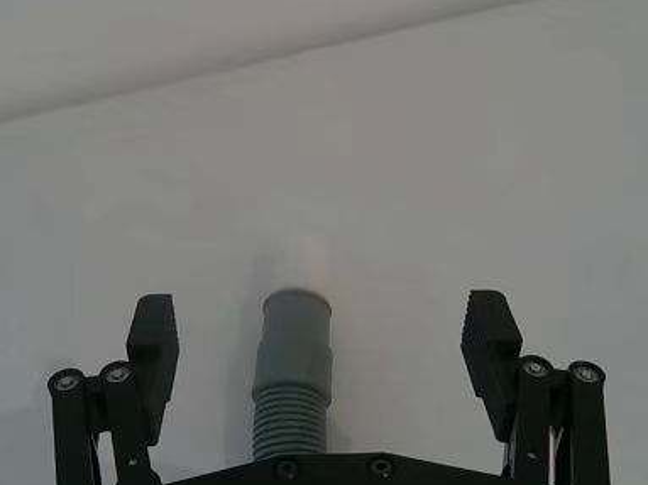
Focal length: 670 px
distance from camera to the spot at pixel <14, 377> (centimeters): 26.9
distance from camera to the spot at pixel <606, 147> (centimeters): 31.4
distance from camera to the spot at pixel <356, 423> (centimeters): 24.5
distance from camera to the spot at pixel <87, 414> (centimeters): 13.6
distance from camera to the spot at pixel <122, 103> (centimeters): 35.1
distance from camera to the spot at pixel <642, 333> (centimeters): 25.8
